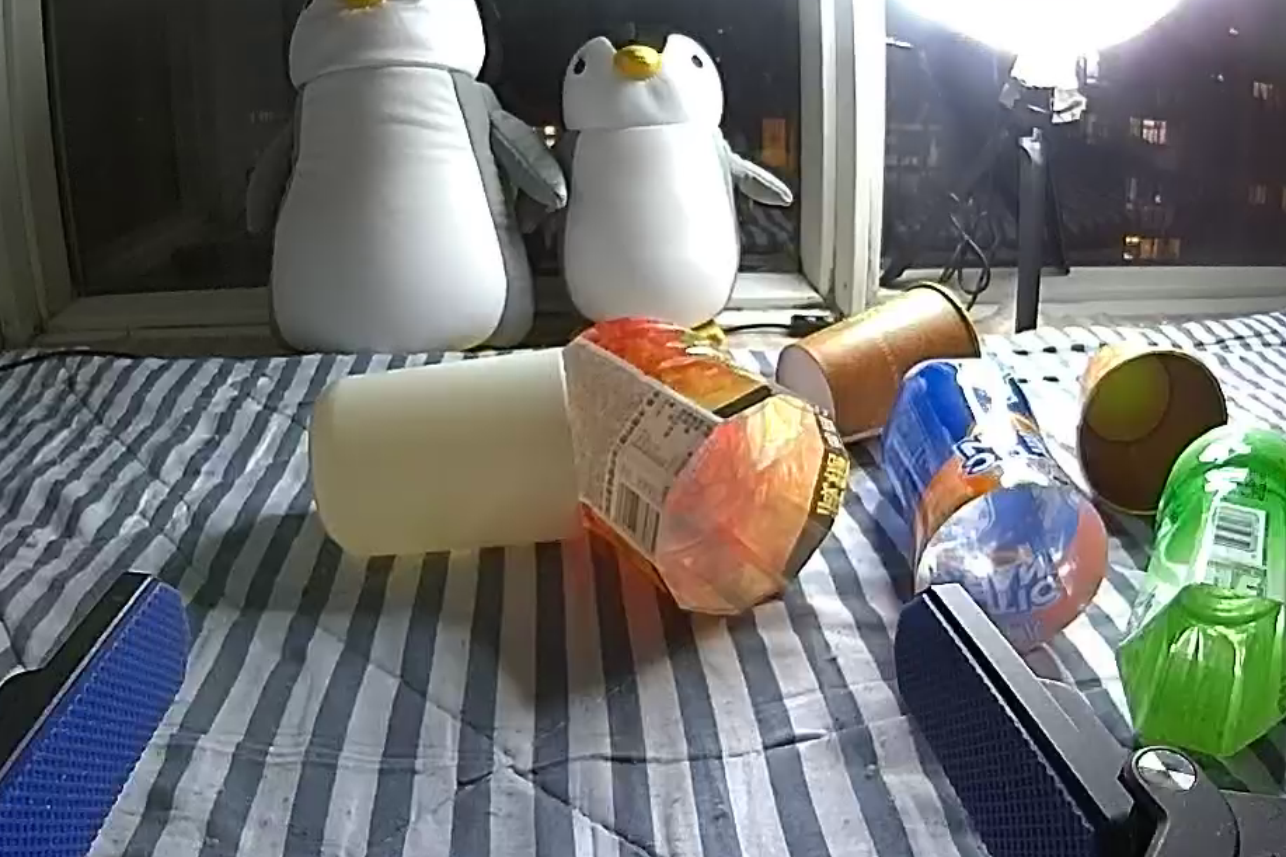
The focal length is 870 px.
Operator: Which of the green bottle at (1212, 652) or the cream cylinder at (434, 456) has the larger y coordinate if y increases upward in the image?
A: the green bottle
B: the cream cylinder
Robot: B: the cream cylinder
Operator: Suppose the cream cylinder at (434, 456) and the green bottle at (1212, 652) swapped positions. From the camera's view, which side of the green bottle at (1212, 652) would the cream cylinder at (434, 456) sit on, left or right?
A: right
B: left
Robot: A: right
Operator: Suppose the green bottle at (1212, 652) gets towed away from the cream cylinder at (434, 456). Which side of the green bottle at (1212, 652) is at the back, left or right?
A: left
B: right
Robot: A: left
Operator: A list sorted from nearest to farthest from the camera puts the green bottle at (1212, 652) before the cream cylinder at (434, 456). Is that order correct or wrong?
A: wrong
B: correct
Robot: B: correct
Operator: If a robot cleared objects in order of distance from the camera, nearest first, would the green bottle at (1212, 652) be cleared before the cream cylinder at (434, 456)?
A: no
B: yes
Robot: B: yes
